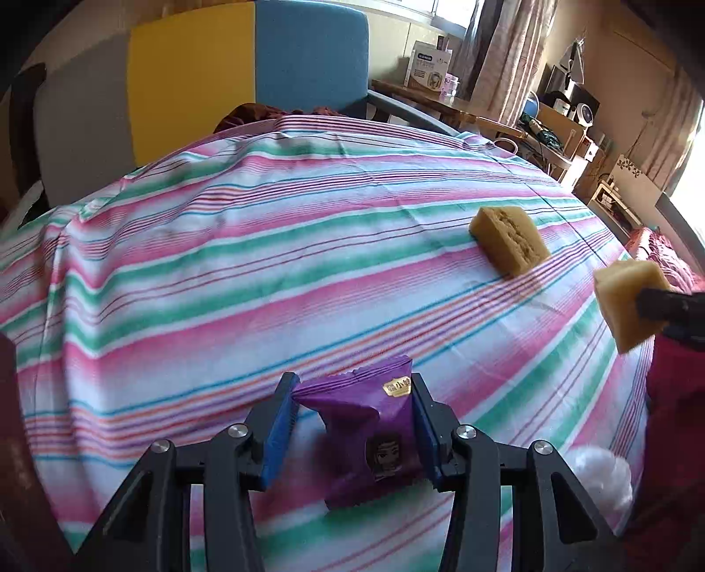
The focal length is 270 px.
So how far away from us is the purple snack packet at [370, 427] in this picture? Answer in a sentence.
From the viewpoint of this photo, the purple snack packet at [370, 427] is 9.4 cm away.
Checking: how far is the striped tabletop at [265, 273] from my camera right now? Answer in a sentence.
The scene depth at the striped tabletop at [265, 273] is 17.0 cm.
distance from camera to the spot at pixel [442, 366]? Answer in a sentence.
Seen from the camera, the spot at pixel [442, 366] lies at a depth of 14.9 cm.
